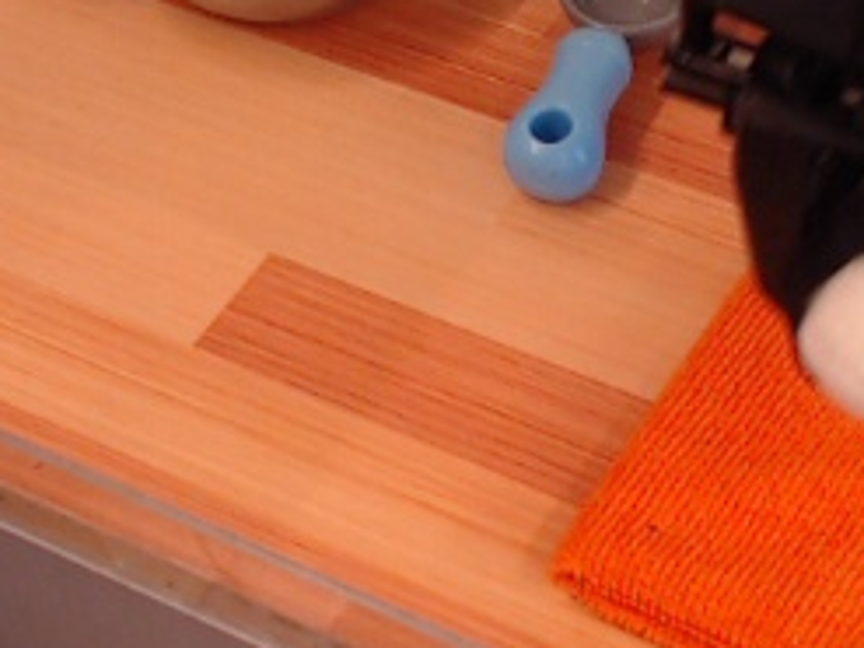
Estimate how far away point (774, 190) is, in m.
0.360
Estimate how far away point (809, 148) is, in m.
0.351
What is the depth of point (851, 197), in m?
0.386
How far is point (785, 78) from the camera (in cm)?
35.2
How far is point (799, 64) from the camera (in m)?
0.350
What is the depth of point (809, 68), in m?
0.351
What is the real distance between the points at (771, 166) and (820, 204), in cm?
1.7
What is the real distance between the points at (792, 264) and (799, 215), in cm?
1.4
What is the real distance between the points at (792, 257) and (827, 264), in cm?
1.8
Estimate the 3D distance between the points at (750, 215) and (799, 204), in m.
0.012
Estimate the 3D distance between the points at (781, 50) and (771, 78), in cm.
0.5
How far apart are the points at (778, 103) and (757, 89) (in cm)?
0.5
